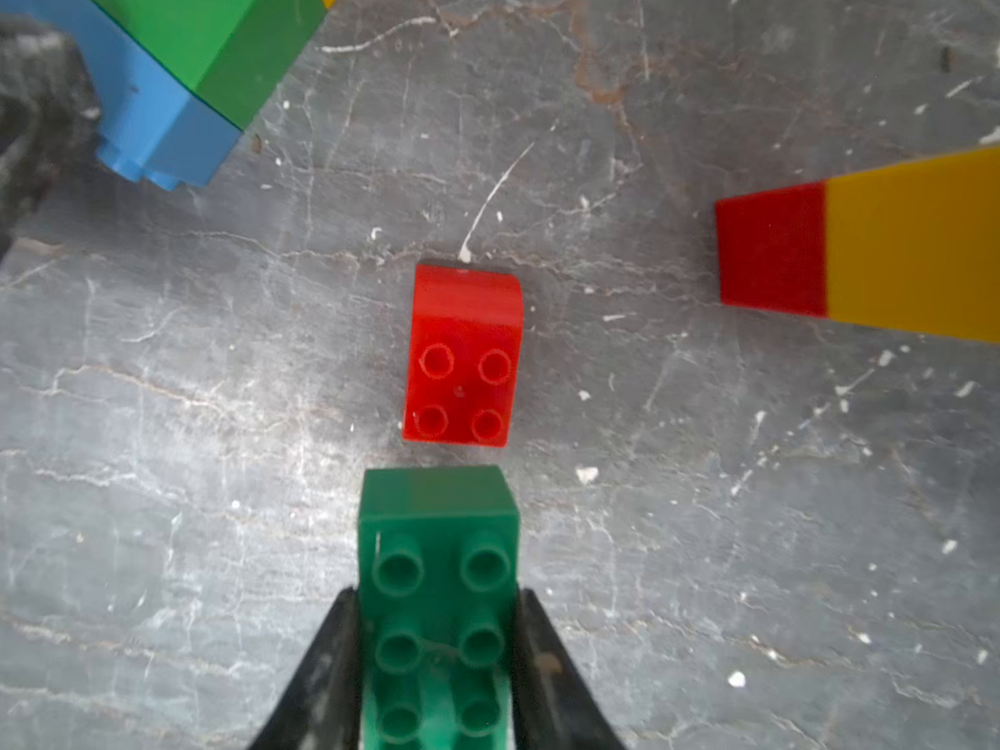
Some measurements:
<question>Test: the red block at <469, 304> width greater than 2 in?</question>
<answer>No.</answer>
